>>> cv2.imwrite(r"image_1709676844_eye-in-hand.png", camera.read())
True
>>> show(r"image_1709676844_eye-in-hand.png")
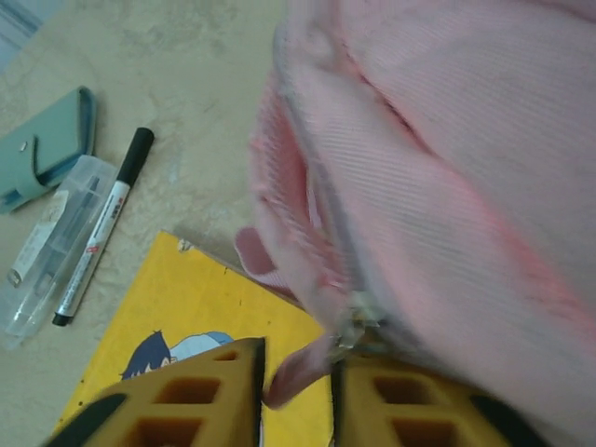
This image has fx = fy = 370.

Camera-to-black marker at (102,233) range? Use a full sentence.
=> The camera's distance to the black marker at (102,233) comes out to 24.4 centimetres.
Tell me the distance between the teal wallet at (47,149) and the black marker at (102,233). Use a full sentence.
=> The real-world distance between the teal wallet at (47,149) and the black marker at (102,233) is approximately 10.4 centimetres.
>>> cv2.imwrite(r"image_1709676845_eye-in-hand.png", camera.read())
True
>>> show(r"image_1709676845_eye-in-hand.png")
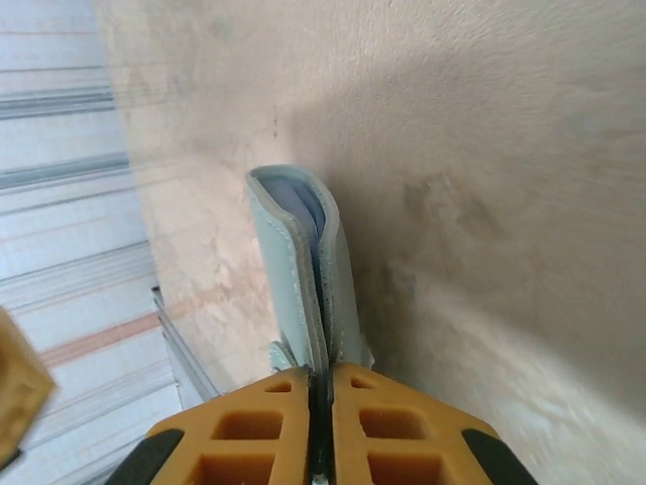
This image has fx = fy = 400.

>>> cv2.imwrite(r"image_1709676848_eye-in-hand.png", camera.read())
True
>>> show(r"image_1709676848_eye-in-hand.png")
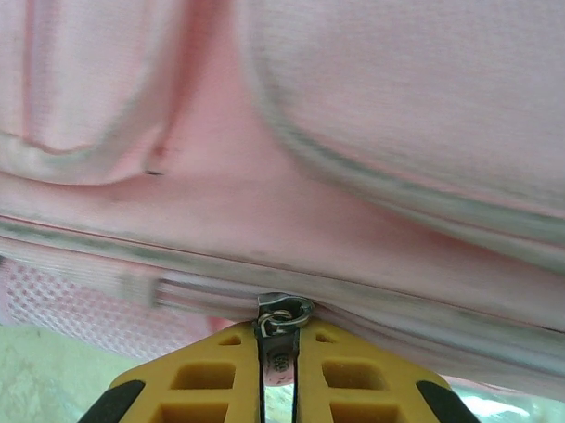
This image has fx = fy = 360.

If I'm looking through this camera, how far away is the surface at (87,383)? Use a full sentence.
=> The camera's distance to the surface at (87,383) comes out to 19.9 centimetres.
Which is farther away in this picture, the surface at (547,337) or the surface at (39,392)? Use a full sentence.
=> In this photo, of the surface at (547,337) and the surface at (39,392), the more distant one is the surface at (39,392).
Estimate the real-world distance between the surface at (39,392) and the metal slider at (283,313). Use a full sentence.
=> A straight line from the surface at (39,392) to the metal slider at (283,313) would be 20.5 centimetres long.
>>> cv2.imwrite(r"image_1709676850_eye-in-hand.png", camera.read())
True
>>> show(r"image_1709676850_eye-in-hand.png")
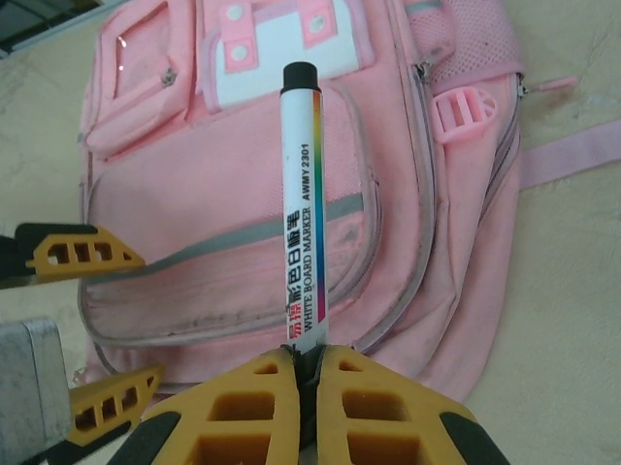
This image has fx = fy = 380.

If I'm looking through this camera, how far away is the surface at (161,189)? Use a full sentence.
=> The scene depth at the surface at (161,189) is 25.5 centimetres.
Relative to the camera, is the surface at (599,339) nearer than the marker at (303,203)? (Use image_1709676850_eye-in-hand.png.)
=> No
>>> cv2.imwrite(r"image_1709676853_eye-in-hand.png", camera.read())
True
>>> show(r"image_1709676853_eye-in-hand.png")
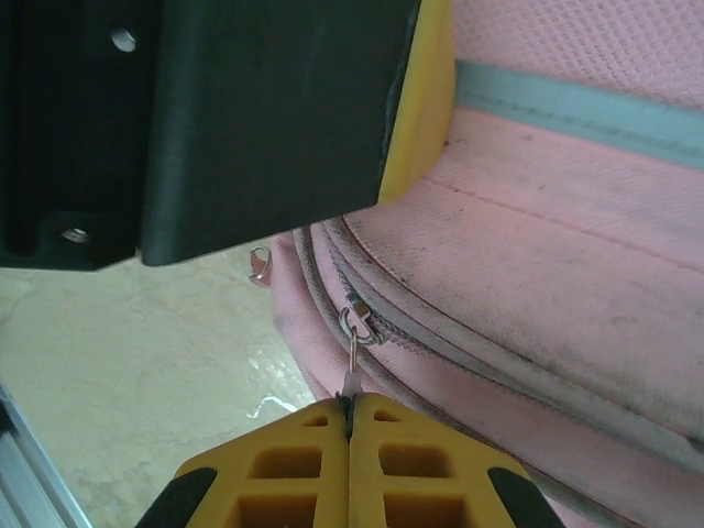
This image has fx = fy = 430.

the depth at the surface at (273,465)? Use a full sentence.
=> The range from the camera to the surface at (273,465) is 7.3 centimetres.
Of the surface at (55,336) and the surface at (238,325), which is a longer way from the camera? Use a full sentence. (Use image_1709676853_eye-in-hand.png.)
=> Comparing the surface at (238,325) and the surface at (55,336), the more distant object is the surface at (55,336).
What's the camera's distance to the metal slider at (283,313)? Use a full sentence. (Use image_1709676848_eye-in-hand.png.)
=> The range from the camera to the metal slider at (283,313) is 8.8 centimetres.
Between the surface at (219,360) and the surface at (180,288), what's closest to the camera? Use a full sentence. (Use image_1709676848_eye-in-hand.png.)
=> Between the surface at (219,360) and the surface at (180,288), the lens is nearest to the surface at (219,360).
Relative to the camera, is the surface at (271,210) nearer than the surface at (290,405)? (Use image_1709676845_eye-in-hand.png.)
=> No
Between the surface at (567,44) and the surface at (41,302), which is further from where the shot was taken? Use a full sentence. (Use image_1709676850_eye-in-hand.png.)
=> Of the surface at (41,302) and the surface at (567,44), the one with the larger depth is the surface at (41,302).
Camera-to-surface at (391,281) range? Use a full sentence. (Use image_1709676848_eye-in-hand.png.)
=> The surface at (391,281) has a depth from the camera of 8.5 centimetres.
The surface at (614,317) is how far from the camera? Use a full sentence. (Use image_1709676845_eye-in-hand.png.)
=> Along the camera's viewing axis, the surface at (614,317) is 7.4 centimetres out.
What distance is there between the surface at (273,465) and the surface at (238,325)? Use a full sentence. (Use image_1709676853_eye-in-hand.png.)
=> The real-world distance between the surface at (273,465) and the surface at (238,325) is approximately 16.1 centimetres.
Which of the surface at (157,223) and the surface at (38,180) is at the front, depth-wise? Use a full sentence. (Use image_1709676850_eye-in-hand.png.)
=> Comparing the surface at (157,223) with the surface at (38,180), the nearer to the camera is the surface at (157,223).
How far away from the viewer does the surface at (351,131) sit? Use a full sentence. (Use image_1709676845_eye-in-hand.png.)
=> From the lens, the surface at (351,131) is about 12.0 centimetres away.
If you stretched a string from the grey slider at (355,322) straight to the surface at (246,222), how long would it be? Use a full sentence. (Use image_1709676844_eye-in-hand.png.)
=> The Euclidean distance from the grey slider at (355,322) to the surface at (246,222) measures 13.8 centimetres.
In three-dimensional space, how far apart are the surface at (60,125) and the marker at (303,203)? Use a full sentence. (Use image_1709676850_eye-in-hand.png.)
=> The vector from the surface at (60,125) to the marker at (303,203) has a length of 55.4 centimetres.
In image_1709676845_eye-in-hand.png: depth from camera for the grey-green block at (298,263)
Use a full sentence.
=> The camera is separated from the grey-green block at (298,263) by 8.6 centimetres.
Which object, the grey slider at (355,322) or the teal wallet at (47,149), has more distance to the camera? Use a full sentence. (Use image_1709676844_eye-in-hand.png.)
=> Of the grey slider at (355,322) and the teal wallet at (47,149), the more remote from the camera is the teal wallet.
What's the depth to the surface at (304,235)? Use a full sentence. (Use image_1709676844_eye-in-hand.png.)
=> The camera sees the surface at (304,235) at a depth of 9.0 centimetres.
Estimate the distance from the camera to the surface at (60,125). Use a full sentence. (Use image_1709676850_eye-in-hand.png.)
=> The surface at (60,125) has a depth from the camera of 50.7 centimetres.
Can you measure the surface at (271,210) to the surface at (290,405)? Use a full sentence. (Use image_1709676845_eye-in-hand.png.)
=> The Euclidean distance from the surface at (271,210) to the surface at (290,405) measures 4.5 centimetres.
